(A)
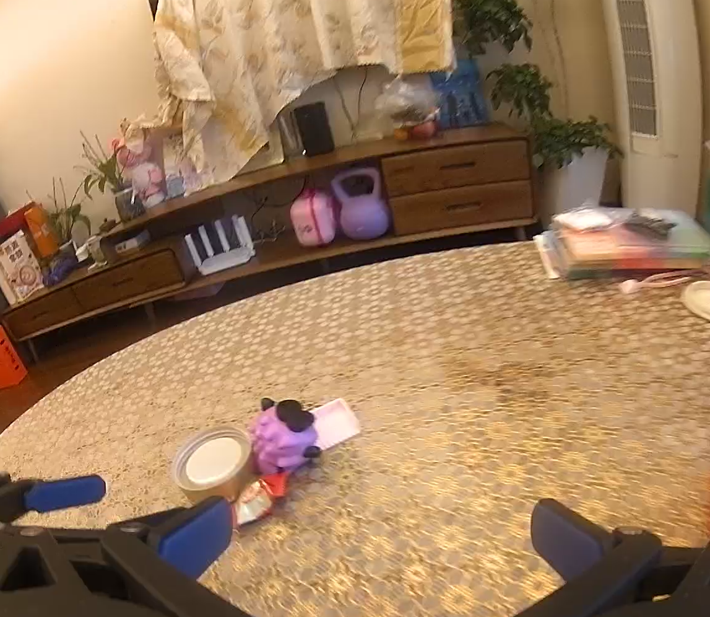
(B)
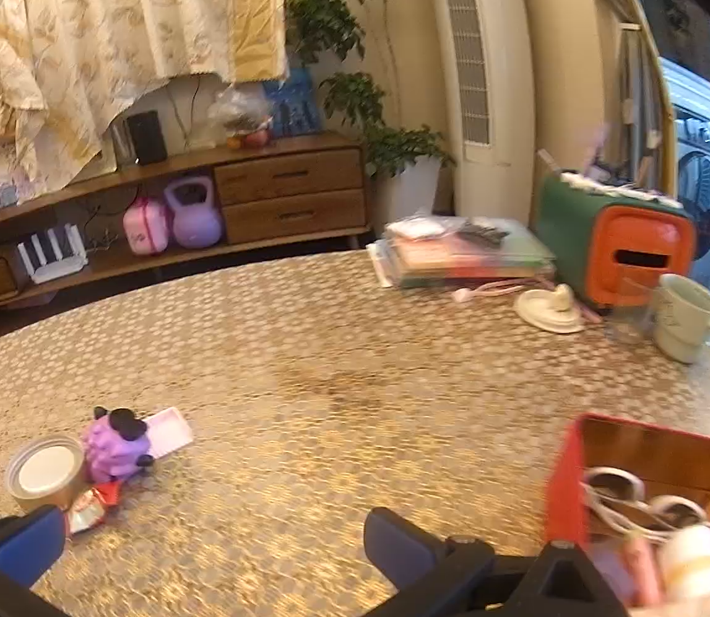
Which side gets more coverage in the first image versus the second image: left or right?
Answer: Left.
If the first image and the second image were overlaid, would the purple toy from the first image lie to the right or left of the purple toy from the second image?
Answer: Right.
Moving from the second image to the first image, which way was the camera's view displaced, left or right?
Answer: Left.
